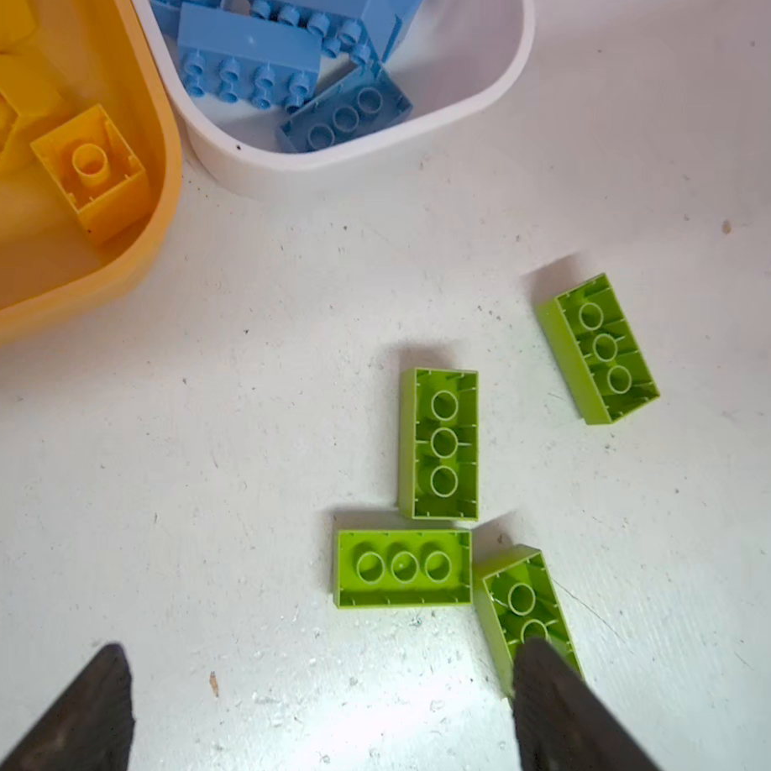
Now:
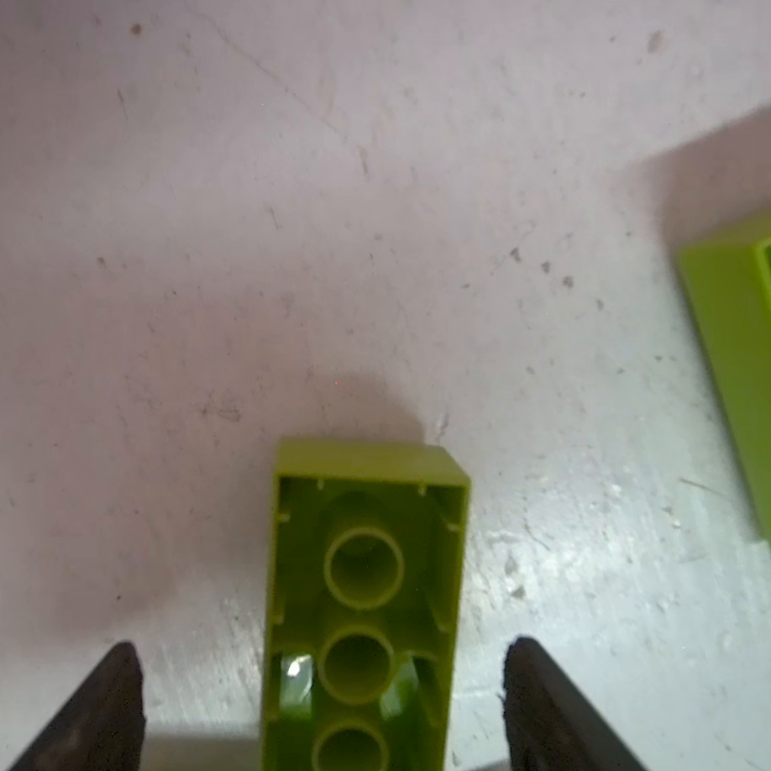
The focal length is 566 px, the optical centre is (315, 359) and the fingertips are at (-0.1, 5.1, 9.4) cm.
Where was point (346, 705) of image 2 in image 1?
[440, 458]
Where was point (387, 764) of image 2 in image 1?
[457, 484]
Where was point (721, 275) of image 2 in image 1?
[547, 310]
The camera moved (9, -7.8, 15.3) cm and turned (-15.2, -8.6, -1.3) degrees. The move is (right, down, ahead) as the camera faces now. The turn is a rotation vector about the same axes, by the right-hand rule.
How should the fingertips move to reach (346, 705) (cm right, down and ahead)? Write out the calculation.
Match in image 1: (440, 458)
Lens distortion: small
With the camera's turn undone = (440, 458) rotated by (15.2, 8.6, 1.3) degrees = (531, 311)
Parallax in y = 311 - 705 = -394 px
Pixels from centre = 311 - 359 = -48 px
Depth = (focal length * move down - pixels from centre * move ahead) / parallax = (566 * (-7.8) - (-48) * 15.3) / (-394) = (-4414.8 - (-734.4)) / (-394) = -3680.4 / (-394) = 9.3 cm
Right of the camera ≈ 0.5 cm
Down from the camera ≈ 5.3 cm
Offset = (right, down, depth) - fingertips = (0.5, 5.3, 9.3) - (-0.1, 5.1, 9.4) = (0.6, 0.2, -0.1) cm
Would closing now pinch that exact spot? yes
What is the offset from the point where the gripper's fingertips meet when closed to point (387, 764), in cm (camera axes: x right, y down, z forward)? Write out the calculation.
Match in image 1: (457, 484)
Lens distortion: small
With the camera's turn undone = (457, 484) rotated by (15.2, 8.6, 1.3) degrees = (546, 338)
Parallax in y = 338 - 764 = -426 px
Pixels from centre = 338 - 359 = -21 px
Depth = (focal length * move down - pixels from centre * move ahead) / parallax = (566 * (-7.8) - (-21) * 15.3) / (-426) = (-4414.8 - (-321.3)) / (-426) = -4093.5 / (-426) = 9.6 cm
Right of the camera ≈ 1.2 cm
Down from the camera ≈ 6.4 cm
Offset = (right, down, depth) - fingertips = (1.2, 6.4, 9.6) - (-0.1, 5.1, 9.4) = (1.3, 1.3, 0.2) cm
Would closing now pinch that exact spot? maybe
